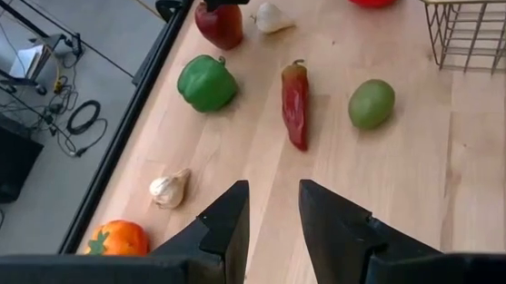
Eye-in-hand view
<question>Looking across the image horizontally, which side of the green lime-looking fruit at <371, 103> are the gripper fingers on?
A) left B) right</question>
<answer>A) left</answer>
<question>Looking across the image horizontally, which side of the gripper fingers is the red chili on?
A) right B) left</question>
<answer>A) right</answer>
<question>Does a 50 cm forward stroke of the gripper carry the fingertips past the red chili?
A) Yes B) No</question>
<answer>A) Yes</answer>
